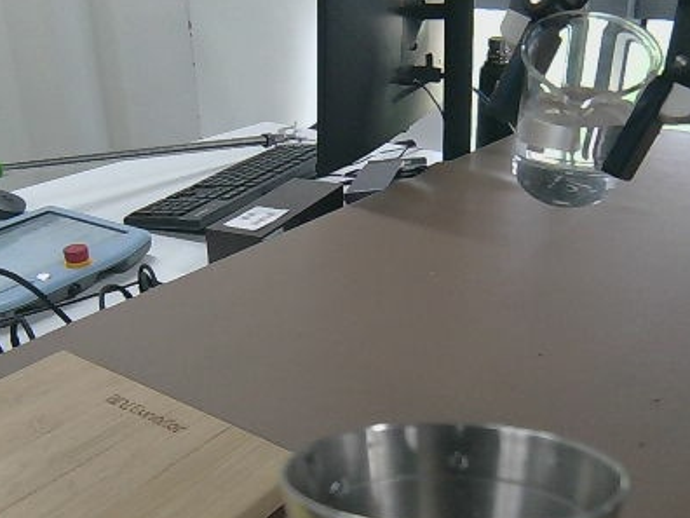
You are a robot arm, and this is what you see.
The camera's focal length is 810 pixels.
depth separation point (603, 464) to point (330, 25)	30.9 inches.
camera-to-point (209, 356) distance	24.7 inches.
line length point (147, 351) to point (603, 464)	21.8 inches.
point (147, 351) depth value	25.1 inches.
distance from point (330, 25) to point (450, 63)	10.8 inches.
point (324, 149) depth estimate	37.8 inches.
